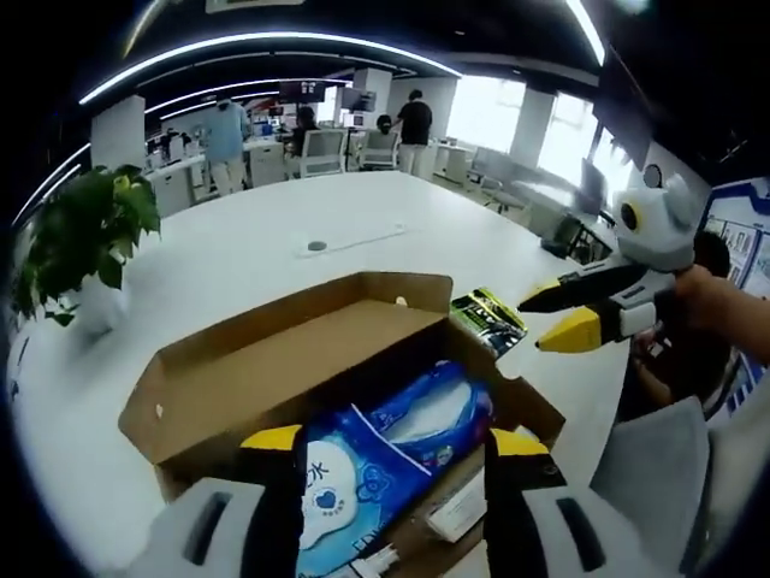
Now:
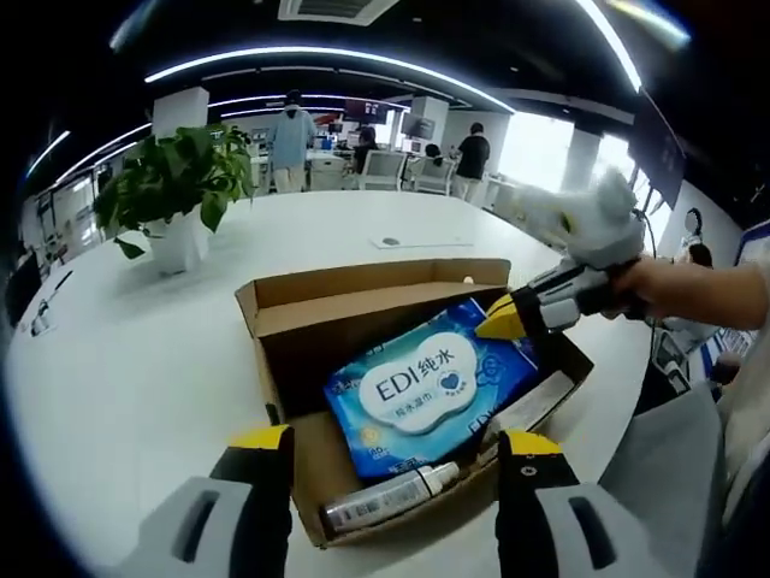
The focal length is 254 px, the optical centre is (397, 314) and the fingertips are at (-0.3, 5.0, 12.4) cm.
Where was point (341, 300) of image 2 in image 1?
[254, 354]
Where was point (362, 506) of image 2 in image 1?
out of view
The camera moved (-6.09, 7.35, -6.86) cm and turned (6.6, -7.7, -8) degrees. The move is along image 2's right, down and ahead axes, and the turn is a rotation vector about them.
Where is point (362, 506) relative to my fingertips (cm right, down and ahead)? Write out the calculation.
Same point in image 1: out of view, so can't triangulate
Depth ≈ 14.0 cm
Right of the camera ≈ -2.4 cm
Down from the camera ≈ 13.5 cm
From the fingertips = (right, down, depth) − fingertips = (-2.4, 13.5, 14.0) − (-0.3, 5.0, 12.4) = (-2.1, 8.5, 1.6) cm
Between the fingers? no
